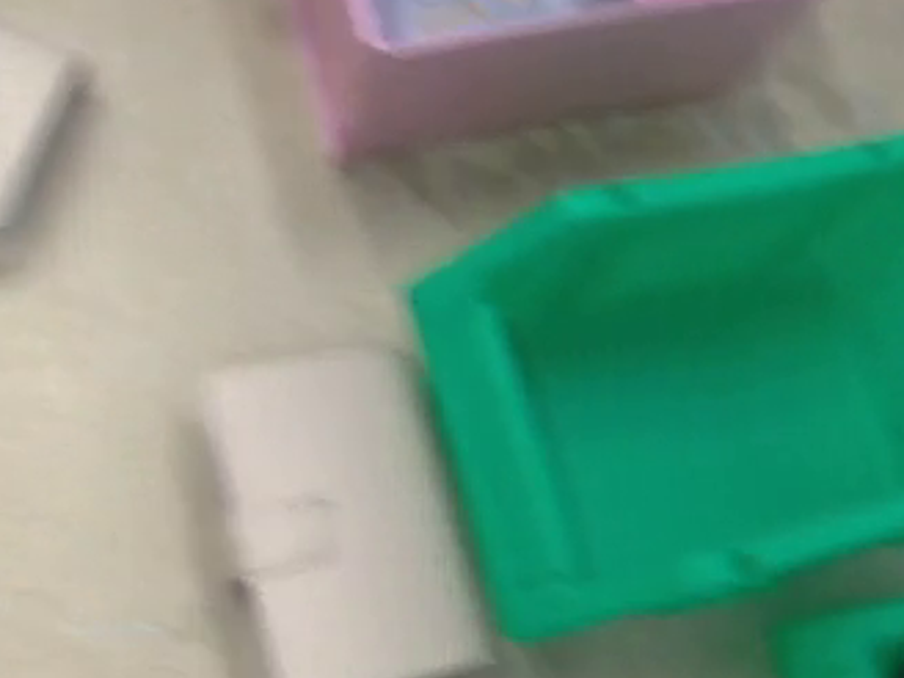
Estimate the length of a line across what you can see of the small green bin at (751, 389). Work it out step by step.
Physical size ≈ 12.1 cm
Edge pixels: (684, 173), (802, 567)
Size in the image = √((802 − 684)² + (567 − 173)²) = 411 px
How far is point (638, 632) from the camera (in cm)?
40.6
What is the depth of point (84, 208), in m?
0.40
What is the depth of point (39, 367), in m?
0.39
